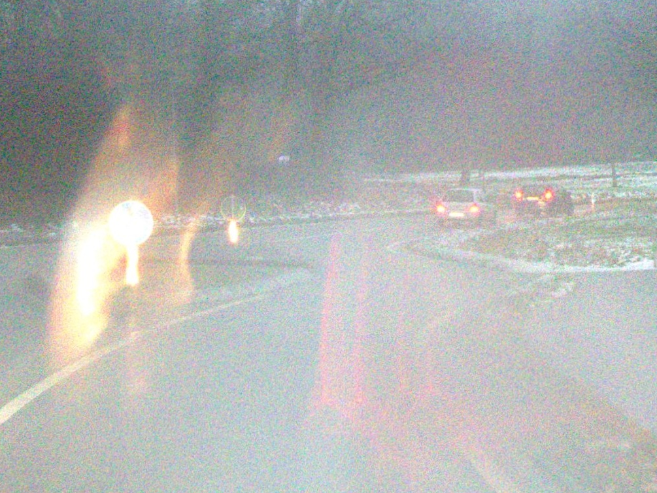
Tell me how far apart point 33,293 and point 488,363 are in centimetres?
1256

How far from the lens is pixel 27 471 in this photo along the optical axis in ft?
39.2

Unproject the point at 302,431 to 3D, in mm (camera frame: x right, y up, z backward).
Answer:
(-165, -1155, -14122)

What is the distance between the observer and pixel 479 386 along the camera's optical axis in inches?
688

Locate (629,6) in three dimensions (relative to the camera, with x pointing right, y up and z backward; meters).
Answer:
(9.71, 7.72, -72.87)

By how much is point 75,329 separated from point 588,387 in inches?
602

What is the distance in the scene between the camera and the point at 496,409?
51.8 feet

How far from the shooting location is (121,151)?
98.6ft

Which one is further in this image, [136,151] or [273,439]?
[136,151]

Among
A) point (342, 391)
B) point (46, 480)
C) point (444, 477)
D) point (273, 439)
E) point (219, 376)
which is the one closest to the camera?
point (46, 480)

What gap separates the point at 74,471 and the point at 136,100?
18.3 meters

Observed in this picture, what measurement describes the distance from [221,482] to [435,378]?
679 centimetres

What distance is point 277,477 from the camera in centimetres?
1192

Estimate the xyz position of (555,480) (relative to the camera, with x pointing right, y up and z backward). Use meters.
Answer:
(1.22, -1.25, -12.09)

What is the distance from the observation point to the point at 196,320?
25.8 meters

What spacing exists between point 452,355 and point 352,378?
225 centimetres

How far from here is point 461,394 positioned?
16765mm

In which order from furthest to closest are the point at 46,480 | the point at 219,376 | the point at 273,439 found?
the point at 219,376 > the point at 273,439 > the point at 46,480

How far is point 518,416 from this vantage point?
14902 mm

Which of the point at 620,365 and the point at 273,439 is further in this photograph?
the point at 620,365

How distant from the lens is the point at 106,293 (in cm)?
2999

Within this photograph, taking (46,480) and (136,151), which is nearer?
(46,480)

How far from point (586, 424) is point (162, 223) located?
689 inches
